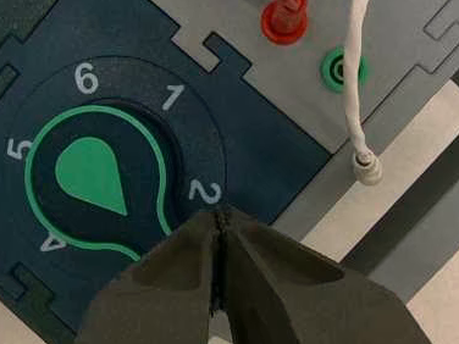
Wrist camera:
Query: Tell me the distance between the camera and the knob at (x=97, y=179). (in cm)
Result: 14.9 centimetres
Query: Can you estimate how wide the knob at (x=97, y=179) actually is in cm?
Result: 4.2 centimetres
